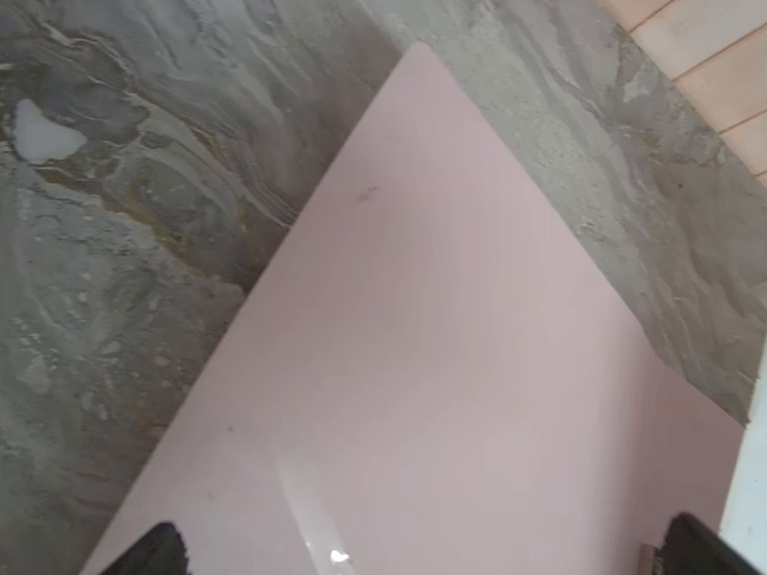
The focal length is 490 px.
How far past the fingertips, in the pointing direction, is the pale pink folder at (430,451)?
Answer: approx. 10.0 centimetres
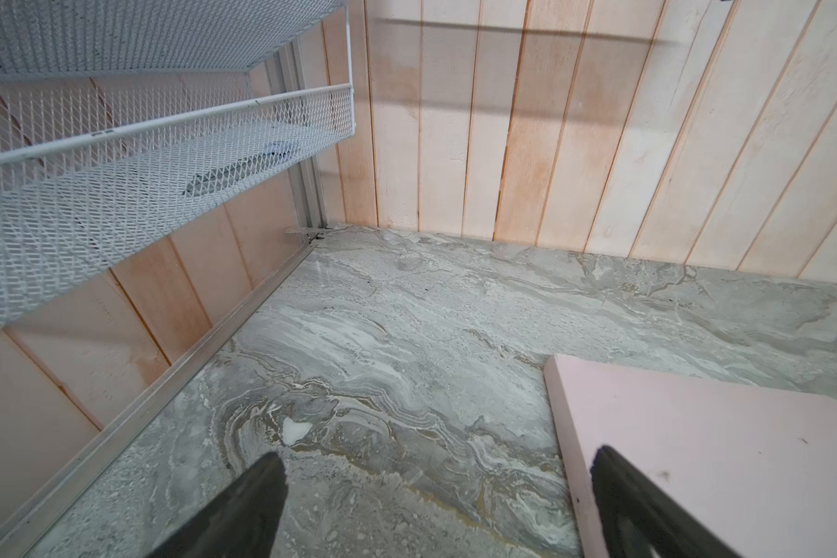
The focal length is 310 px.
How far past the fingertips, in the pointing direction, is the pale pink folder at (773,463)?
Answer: approx. 7.6 centimetres
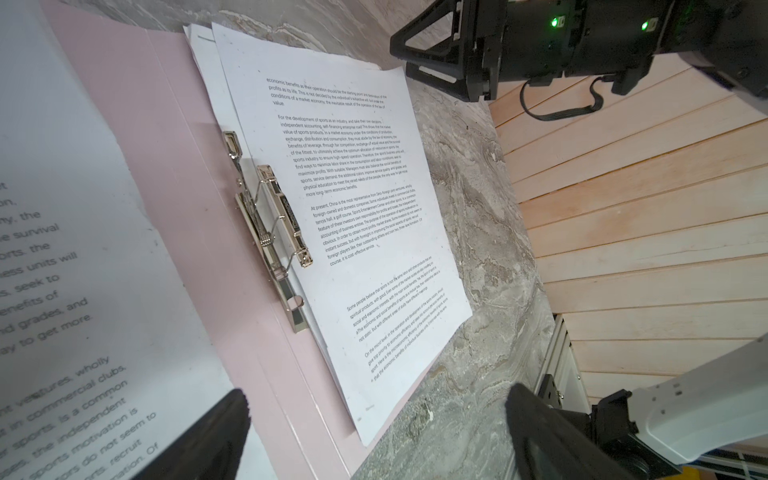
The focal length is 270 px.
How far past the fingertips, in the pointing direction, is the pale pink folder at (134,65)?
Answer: approx. 12.2 centimetres
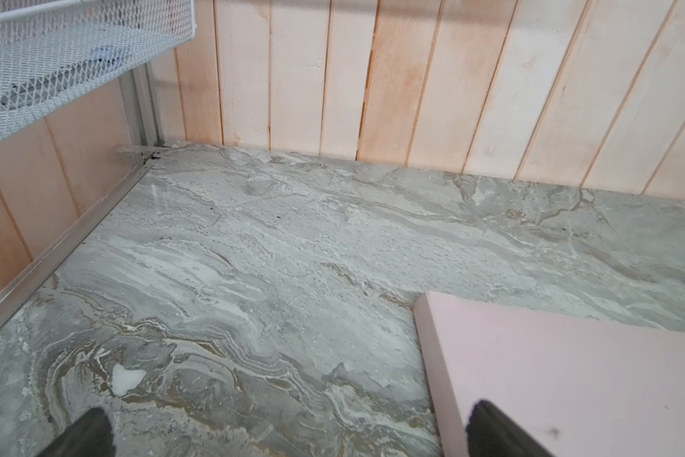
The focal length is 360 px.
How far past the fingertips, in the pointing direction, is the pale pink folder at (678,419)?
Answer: approx. 7.6 centimetres
